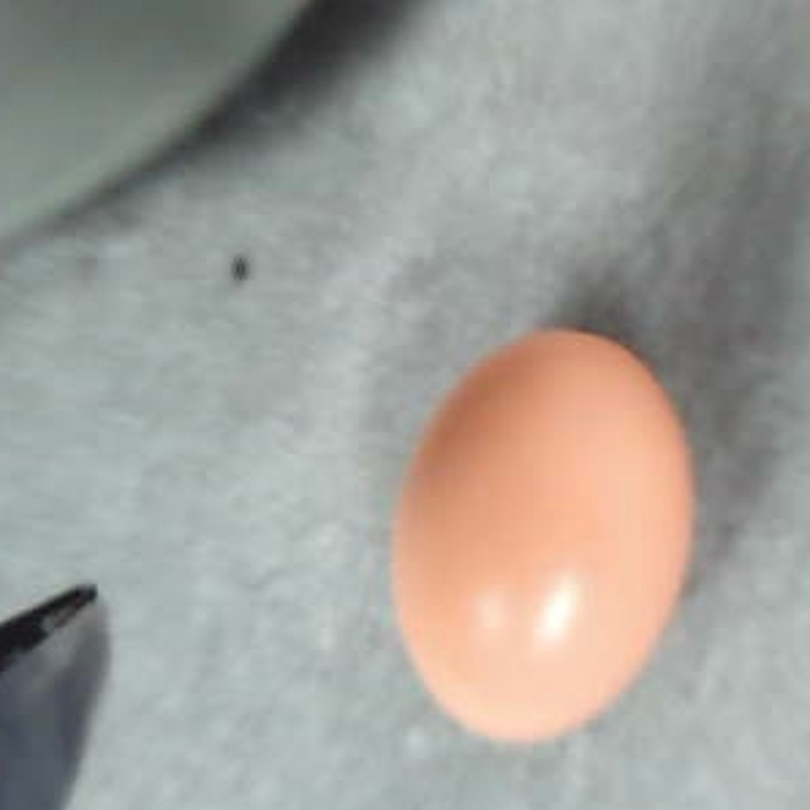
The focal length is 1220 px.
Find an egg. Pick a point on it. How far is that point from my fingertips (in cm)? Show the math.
Where the fingertips would meet: at (553, 620), depth ≈ 13.4 cm
Egg: at (547, 498), depth ≈ 16.7 cm
Ahead = object depth - fingertip depth = 16.7 - 13.4 = 3.3 cm
Right of the fingertips ≈ -0.1 cm
Down from the fingertips ≈ -1.0 cm
Total distance = √(ahead² + right² + down²) = √(3.3² + (-0.1)² + (-1.0)²) = 3.4 cm
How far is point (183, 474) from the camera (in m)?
0.212
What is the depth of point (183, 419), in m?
0.212
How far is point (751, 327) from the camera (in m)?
0.198
